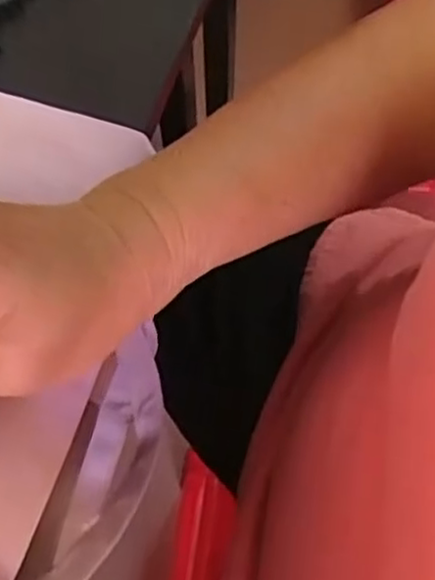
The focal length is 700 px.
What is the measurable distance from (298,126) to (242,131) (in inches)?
1.15

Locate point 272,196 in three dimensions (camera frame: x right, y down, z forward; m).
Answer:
(0.022, -0.037, 0.273)

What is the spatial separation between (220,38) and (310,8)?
980 millimetres

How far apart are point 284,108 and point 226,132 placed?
0.110 ft

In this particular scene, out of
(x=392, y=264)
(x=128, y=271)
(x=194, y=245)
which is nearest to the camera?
(x=128, y=271)

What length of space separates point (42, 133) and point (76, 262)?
0.112 metres

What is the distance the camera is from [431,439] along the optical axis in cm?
22.0

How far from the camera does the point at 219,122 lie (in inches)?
10.78

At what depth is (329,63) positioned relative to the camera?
0.299m

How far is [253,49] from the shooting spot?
1.673 meters

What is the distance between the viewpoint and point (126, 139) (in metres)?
0.307

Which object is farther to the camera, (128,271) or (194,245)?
(194,245)

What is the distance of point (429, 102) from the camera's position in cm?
29.7

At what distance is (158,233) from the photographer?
238mm

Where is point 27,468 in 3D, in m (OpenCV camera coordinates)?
(-0.069, 0.064, 0.267)

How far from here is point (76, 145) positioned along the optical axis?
0.985 ft

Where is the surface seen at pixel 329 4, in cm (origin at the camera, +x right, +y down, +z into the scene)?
(26.5, -67.4, 159.7)

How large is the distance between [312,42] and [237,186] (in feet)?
5.108

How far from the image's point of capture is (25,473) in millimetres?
266

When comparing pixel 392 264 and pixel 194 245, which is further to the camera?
pixel 392 264

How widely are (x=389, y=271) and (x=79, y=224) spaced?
26.6 centimetres

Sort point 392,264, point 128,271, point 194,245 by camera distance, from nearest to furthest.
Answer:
1. point 128,271
2. point 194,245
3. point 392,264
